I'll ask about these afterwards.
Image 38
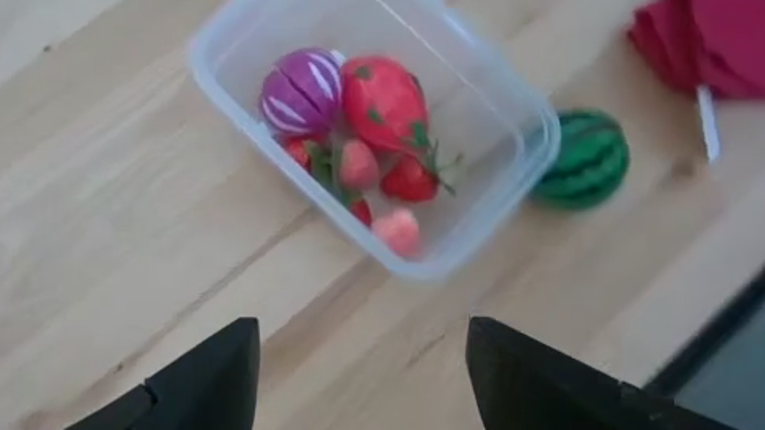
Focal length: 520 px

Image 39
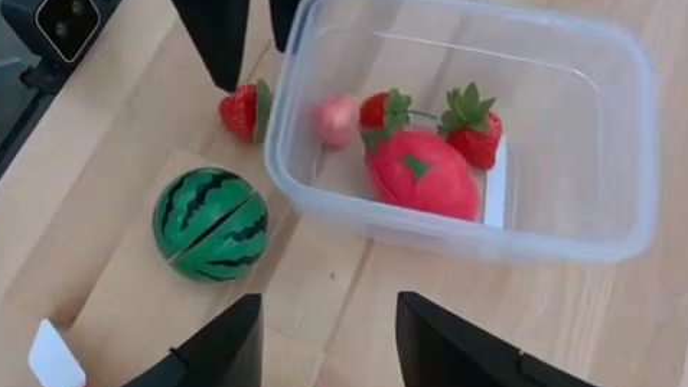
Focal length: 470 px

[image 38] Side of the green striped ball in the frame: right.
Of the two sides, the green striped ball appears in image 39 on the left.
